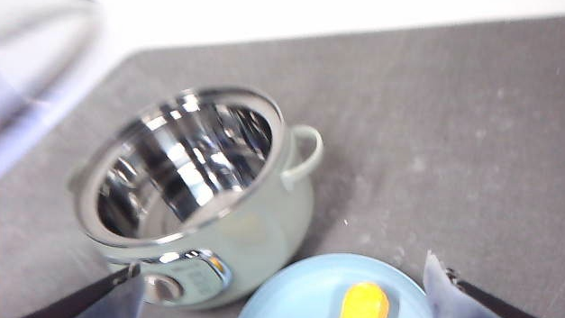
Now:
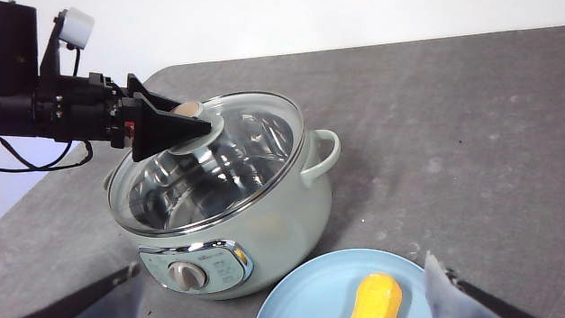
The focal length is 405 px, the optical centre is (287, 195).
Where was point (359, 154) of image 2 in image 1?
[341, 150]
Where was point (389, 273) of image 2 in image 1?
[375, 280]
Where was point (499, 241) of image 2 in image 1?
[486, 247]
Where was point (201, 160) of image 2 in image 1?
[173, 157]
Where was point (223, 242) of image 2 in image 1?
[198, 253]
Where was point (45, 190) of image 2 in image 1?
[9, 185]
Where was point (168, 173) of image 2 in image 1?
[137, 172]
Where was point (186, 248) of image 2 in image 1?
[159, 259]
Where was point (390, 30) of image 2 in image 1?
[374, 16]
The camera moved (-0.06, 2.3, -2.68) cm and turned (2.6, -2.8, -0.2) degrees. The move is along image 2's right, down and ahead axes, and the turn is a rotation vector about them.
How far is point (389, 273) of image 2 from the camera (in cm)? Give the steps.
Match in image 1: (375, 280)
Lens distortion: small
Without the rotation = (375, 280) rotated by (-2.6, 2.8, 0.2) degrees = (397, 301)
Parallax in y = 301 - 273 = 28 px
Pixels from centre = 301 - 195 = 106 px
Depth = (focal length * move down - pixels from centre * move ahead) / parallax = (405 * 2.3 - 106 * (-2.68)) / 28 = (931.5 - (-284.08)) / 28 = 1215.58 / 28 = 43.4 cm
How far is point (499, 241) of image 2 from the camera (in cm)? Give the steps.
Match in image 1: (486, 247)
Lens distortion: small
Without the rotation = (486, 247) rotated by (-2.6, 2.8, 0.2) degrees = (512, 268)
Parallax in y = 268 - 241 = 27 px
Pixels from centre = 268 - 195 = 73 px
Depth = (focal length * move down - pixels from centre * move ahead) / parallax = (405 * 2.3 - 73 * (-2.68)) / 27 = (931.5 - (-195.64)) / 27 = 1127.14 / 27 = 41.7 cm
